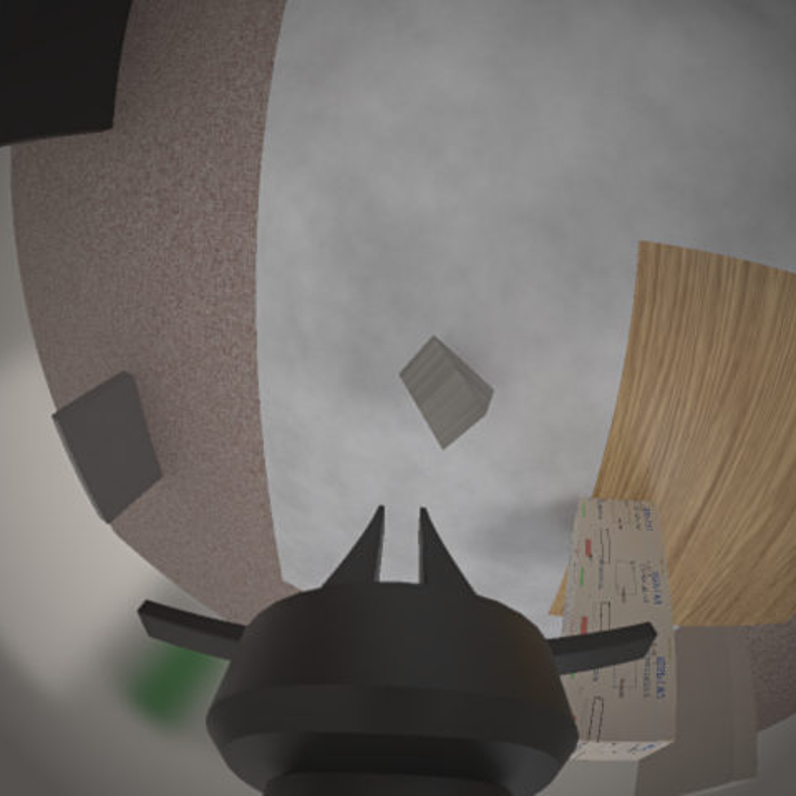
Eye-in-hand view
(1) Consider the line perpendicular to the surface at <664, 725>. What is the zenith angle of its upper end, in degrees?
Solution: approximately 90°
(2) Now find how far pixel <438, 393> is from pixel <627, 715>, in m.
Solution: approximately 0.225m
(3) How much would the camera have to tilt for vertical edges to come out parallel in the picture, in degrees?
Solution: approximately 54°
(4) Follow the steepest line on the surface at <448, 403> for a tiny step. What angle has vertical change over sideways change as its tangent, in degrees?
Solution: approximately 31°
